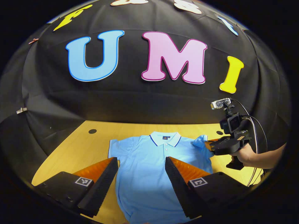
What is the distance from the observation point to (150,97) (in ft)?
1.693

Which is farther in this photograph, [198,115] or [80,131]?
[198,115]

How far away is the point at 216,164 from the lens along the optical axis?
299 mm

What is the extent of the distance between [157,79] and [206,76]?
28.1 cm

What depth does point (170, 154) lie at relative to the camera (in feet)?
1.257

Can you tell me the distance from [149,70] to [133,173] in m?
0.480

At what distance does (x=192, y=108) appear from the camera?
566 millimetres

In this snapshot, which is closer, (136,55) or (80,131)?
(136,55)

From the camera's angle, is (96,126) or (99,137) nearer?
(99,137)

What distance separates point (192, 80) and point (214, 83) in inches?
6.28

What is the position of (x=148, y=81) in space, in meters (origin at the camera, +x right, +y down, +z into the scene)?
(-0.006, -0.165, 0.459)

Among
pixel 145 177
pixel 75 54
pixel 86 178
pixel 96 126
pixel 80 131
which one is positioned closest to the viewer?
pixel 86 178

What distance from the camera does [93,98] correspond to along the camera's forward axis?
0.490m

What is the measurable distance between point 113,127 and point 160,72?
17.31 inches

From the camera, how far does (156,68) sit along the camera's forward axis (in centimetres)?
42.7

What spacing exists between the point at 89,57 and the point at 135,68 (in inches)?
9.46

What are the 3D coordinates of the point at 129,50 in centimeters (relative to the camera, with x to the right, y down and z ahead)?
(-8.8, -31.8, 37.0)

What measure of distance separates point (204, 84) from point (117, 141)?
573 millimetres

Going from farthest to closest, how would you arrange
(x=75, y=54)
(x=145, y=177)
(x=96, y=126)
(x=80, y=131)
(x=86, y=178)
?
(x=96, y=126) → (x=80, y=131) → (x=75, y=54) → (x=145, y=177) → (x=86, y=178)

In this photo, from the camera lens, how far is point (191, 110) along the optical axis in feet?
1.886

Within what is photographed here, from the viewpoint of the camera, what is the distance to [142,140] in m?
0.467

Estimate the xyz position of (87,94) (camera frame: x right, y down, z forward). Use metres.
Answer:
(-0.332, -0.111, 0.467)

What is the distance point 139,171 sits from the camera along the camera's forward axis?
0.964ft
